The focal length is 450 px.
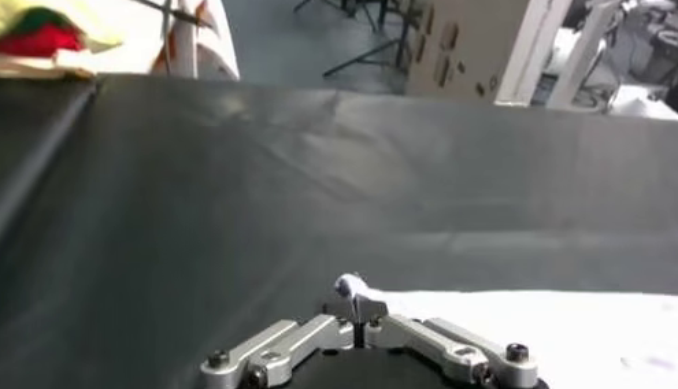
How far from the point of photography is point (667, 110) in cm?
189.1

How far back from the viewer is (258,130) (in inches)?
14.08

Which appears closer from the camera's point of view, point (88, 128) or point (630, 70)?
point (88, 128)

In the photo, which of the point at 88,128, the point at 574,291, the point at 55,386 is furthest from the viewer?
the point at 88,128

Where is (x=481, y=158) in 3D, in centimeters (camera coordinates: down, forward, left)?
(-3.0, 37.4, -11.8)

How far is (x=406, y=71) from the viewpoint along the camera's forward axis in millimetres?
2440

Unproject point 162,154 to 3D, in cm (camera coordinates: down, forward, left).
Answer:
(-2.9, 31.8, 12.5)

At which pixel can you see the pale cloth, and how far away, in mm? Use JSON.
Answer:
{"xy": [610, 345], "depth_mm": 242}

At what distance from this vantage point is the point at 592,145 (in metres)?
0.418

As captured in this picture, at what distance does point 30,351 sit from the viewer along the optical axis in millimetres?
197

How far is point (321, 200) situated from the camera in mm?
304

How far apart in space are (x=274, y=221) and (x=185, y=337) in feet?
0.304

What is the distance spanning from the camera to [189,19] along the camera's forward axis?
0.525 metres

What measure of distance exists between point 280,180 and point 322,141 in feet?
0.199

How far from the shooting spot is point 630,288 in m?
0.282

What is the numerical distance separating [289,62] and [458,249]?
226.9 centimetres

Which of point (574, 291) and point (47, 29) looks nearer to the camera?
point (574, 291)

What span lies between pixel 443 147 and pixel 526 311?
16.5 cm
